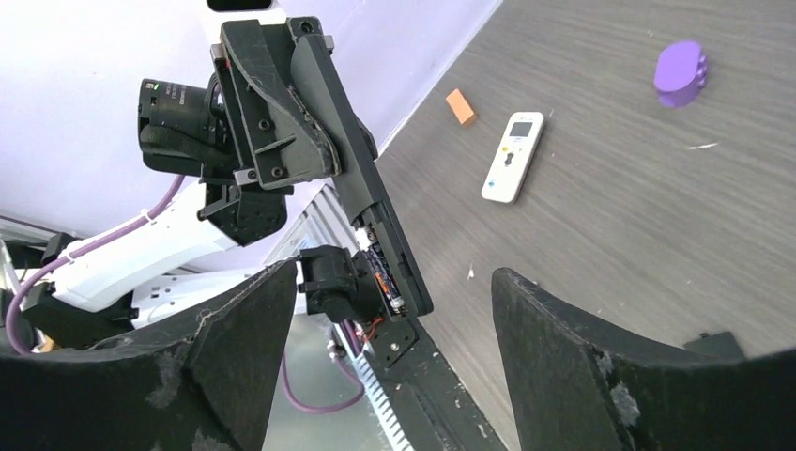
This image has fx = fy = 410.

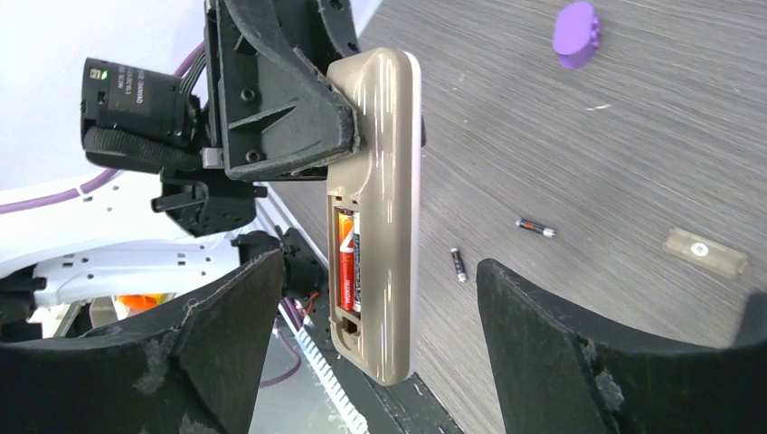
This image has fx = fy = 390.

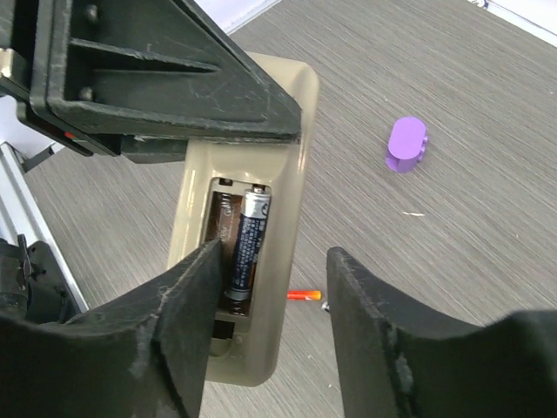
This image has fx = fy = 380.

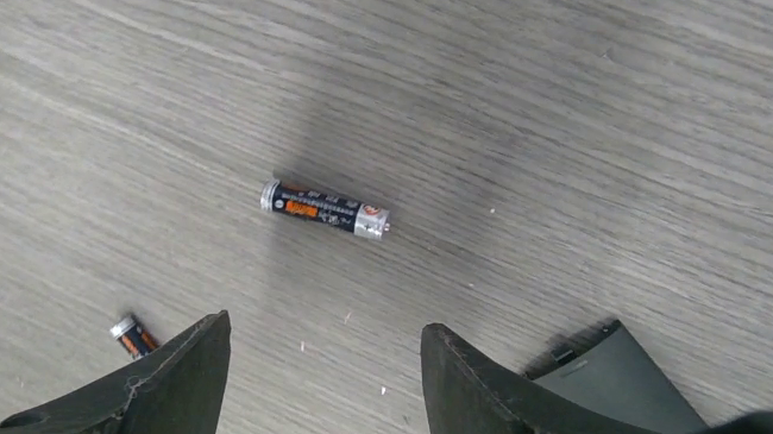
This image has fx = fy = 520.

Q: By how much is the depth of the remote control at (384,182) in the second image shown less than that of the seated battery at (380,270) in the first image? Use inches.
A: 2.3 in
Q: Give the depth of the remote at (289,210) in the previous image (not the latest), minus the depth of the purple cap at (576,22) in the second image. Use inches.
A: -11.0 in
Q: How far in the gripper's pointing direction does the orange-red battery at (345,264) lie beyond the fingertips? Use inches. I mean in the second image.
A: about 0.3 in
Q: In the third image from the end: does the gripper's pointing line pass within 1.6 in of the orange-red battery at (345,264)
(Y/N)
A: Y
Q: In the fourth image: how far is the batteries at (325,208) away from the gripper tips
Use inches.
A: about 1.6 in
